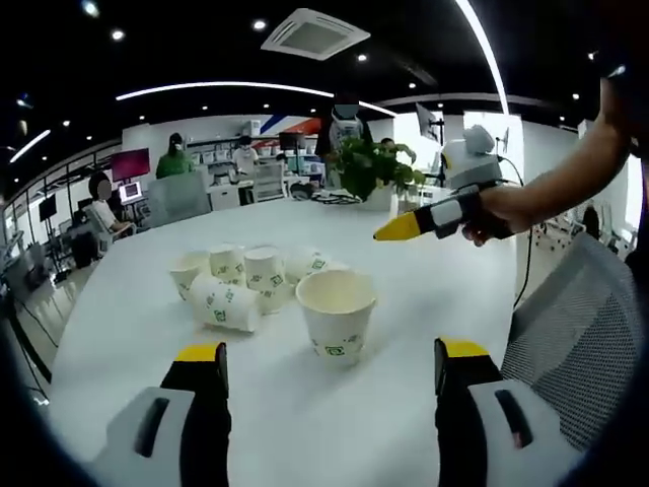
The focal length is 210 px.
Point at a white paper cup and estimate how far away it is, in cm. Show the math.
Pixel: (265, 269)
Endpoints: (256, 247), (276, 310)
Size in pixels = √((276 - 256)² + (310 - 247)²) = 66 px
Physical size ≈ 9.3 cm
Depth = focal length · physical size / size in pixels = 210 · 9.3 / 66 = 29.6 cm
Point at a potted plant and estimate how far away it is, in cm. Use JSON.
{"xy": [370, 171], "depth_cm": 74.4}
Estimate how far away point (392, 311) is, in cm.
28.3
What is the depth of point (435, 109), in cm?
449.6
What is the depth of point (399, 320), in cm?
26.6
